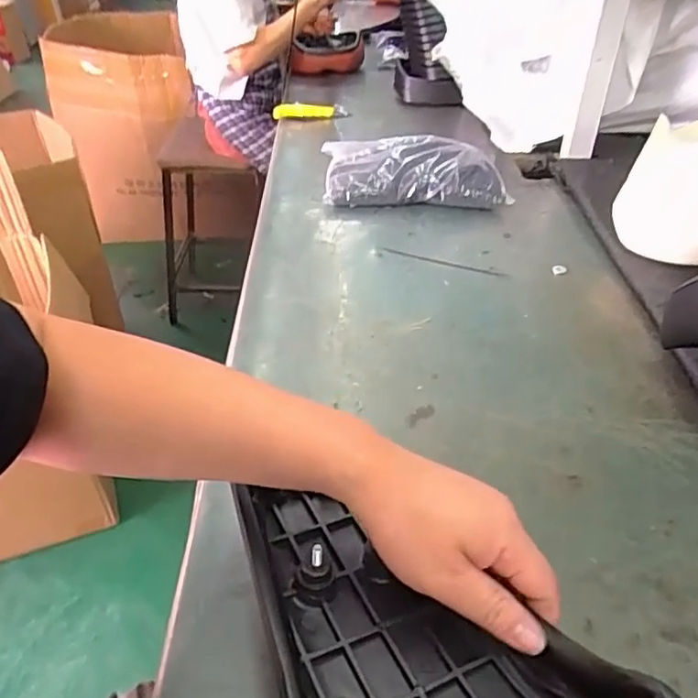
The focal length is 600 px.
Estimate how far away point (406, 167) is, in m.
0.93
